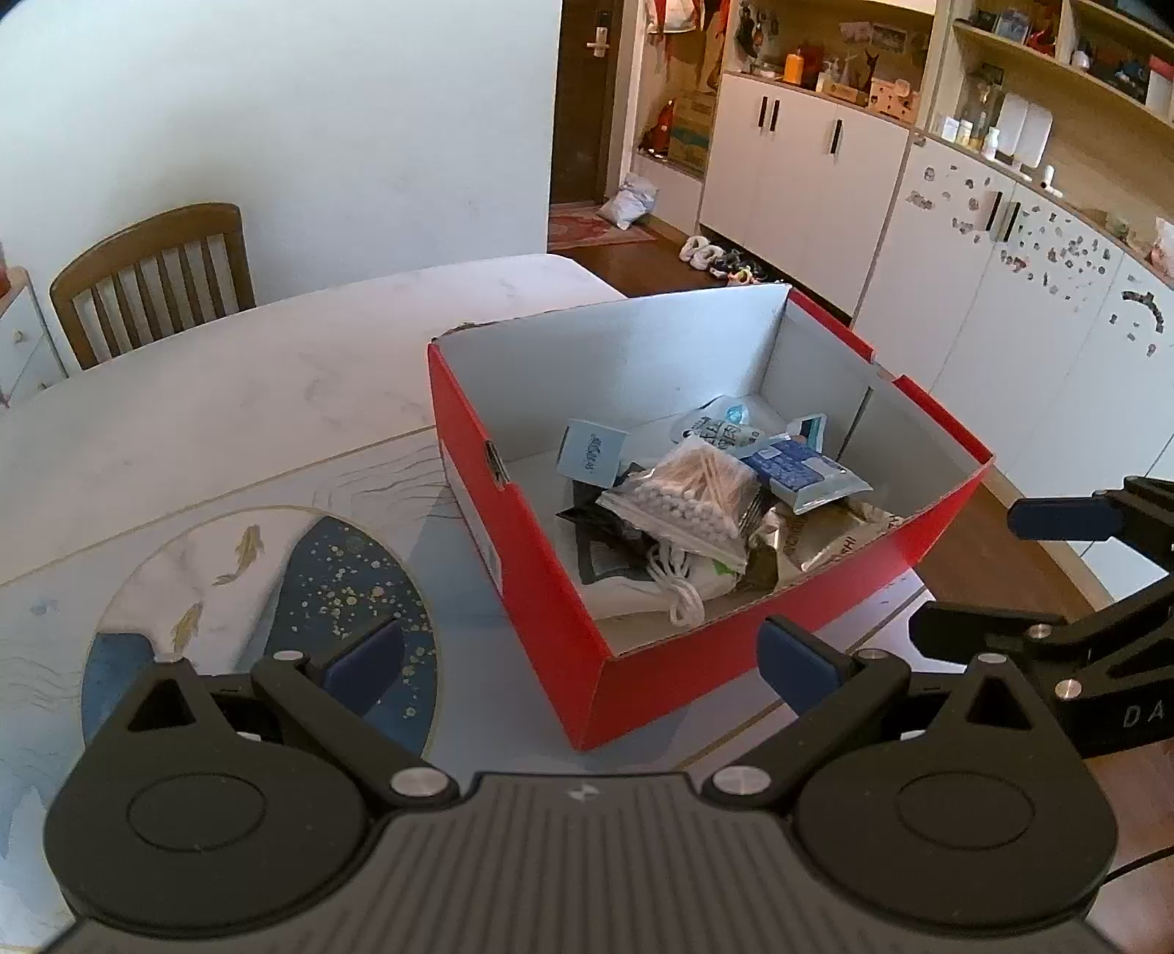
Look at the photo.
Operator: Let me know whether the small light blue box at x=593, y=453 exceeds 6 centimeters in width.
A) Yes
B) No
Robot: B)
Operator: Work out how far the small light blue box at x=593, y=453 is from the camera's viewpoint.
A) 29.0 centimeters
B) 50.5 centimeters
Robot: A)
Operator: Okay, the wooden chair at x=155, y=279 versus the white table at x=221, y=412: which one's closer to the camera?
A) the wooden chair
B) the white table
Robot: B)
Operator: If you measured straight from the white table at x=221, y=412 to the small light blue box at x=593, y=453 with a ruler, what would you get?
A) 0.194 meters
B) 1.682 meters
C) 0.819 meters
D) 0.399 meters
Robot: D)
